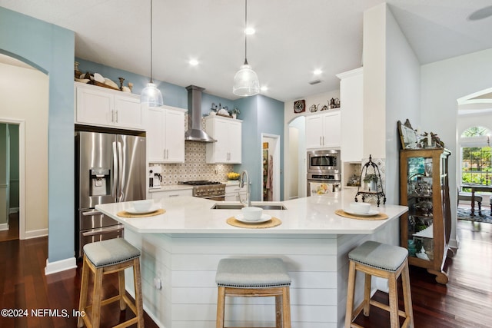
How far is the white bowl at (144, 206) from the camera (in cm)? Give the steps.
Opposite edges: (132, 206), (153, 204)
Actual size ~ 16.4 cm
Size in pixels = sqrt((153 - 132)**2 + (206 - 204)**2) = 21 px
Focal length ~ 230 px
Depth = focal length * actual size / size in pixels = 230 * 16.4 / 21 = 179.6 cm
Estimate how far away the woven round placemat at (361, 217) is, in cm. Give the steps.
Opposite edges: (335, 213), (388, 217)
Actual size ~ 39.8 cm
Size in pixels = sqrt((388 - 335)**2 + (217 - 213)**2) = 53 px
Depth = focal length * actual size / size in pixels = 230 * 39.8 / 53 = 172.7 cm
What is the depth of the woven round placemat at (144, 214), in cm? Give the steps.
Opposite edges: (116, 215), (165, 212)
Actual size ~ 37.8 cm
Size in pixels = sqrt((165 - 116)**2 + (215 - 212)**2) = 49 px
Depth = focal length * actual size / size in pixels = 230 * 37.8 / 49 = 177.4 cm
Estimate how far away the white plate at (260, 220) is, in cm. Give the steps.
Opposite edges: (235, 219), (271, 218)
Actual size ~ 24.9 cm
Size in pixels = sqrt((271 - 235)**2 + (219 - 218)**2) = 36 px
Depth = focal length * actual size / size in pixels = 230 * 24.9 / 36 = 159.1 cm
